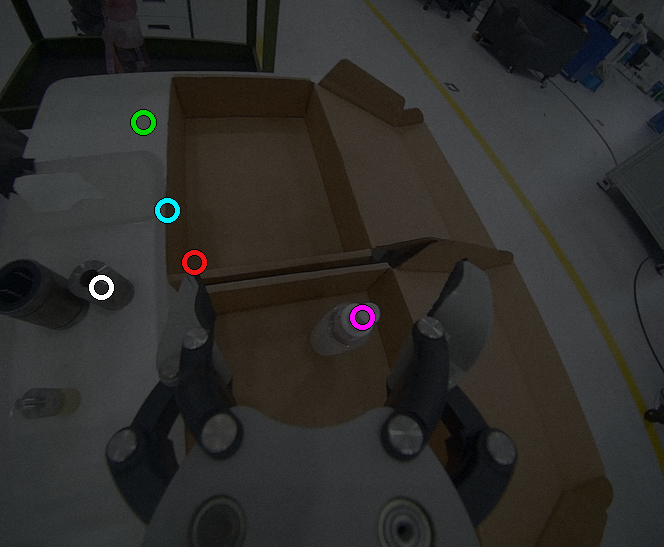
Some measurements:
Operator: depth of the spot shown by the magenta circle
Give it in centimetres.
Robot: ~17.1 centimetres
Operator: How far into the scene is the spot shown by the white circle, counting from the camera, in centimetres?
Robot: ~22.9 centimetres
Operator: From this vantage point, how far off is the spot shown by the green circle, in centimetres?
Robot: ~38.3 centimetres
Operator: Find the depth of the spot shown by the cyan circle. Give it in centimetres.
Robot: ~23.9 centimetres
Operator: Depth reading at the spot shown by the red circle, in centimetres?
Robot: ~30.3 centimetres
